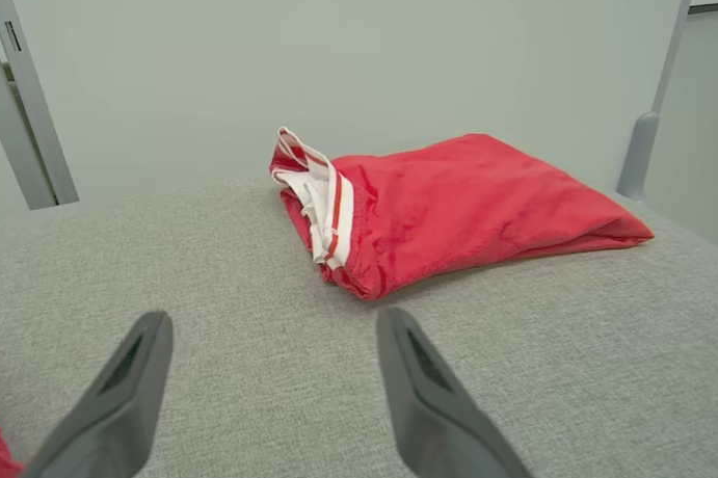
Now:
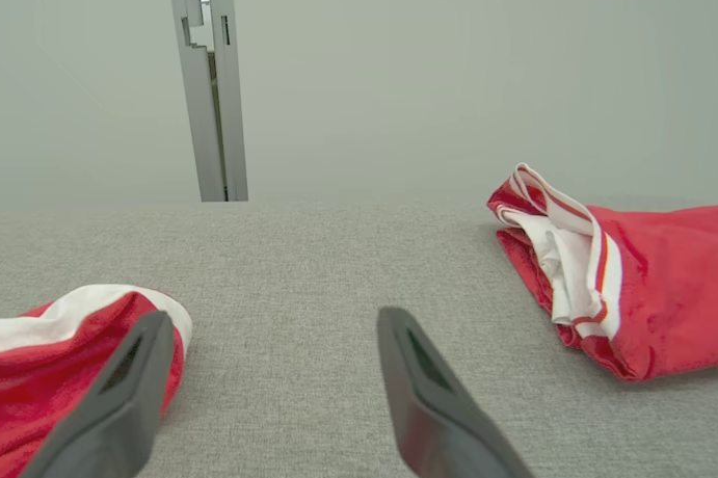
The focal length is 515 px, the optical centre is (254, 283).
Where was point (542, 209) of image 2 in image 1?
[305, 165]
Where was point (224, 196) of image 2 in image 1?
[53, 202]
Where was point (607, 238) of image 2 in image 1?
[342, 180]
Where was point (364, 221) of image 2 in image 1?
[163, 204]
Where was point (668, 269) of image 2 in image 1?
[399, 197]
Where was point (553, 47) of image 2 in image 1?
[331, 17]
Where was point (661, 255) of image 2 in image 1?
[392, 187]
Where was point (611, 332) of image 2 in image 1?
[343, 260]
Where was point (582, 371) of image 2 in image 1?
[339, 299]
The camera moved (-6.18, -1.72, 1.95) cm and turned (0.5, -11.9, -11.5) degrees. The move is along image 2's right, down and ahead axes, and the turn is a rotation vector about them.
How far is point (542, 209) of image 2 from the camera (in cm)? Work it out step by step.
In image 1: (305, 165)
Lens distortion: small
Without the rotation = (305, 165) rotated by (-0.5, 11.9, 11.5) degrees = (440, 188)
Shift in x = 440 - 542 = -102 px
Pixels from centre = 440 - 254 = 186 px
Depth = (focal length * move right - pixels from centre * move ahead) / shift = (515 * (-6.18) - 186 * 1.95) / (-102) = (-3182.7 - 362.7) / (-102) = -3545.4 / (-102) = 34.8 cm
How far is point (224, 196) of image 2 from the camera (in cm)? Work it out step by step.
In image 1: (53, 202)
Lens distortion: small
Without the rotation = (53, 202) rotated by (-0.5, 11.9, 11.5) degrees = (186, 185)
Shift in x = 186 - 224 = -38 px
Pixels from centre = 186 - 254 = -68 px
Depth = (focal length * move right - pixels from centre * move ahead) / shift = (515 * (-6.18) - (-68) * 1.95) / (-38) = (-3182.7 - (-132.6)) / (-38) = -3050.1 / (-38) = 80.3 cm
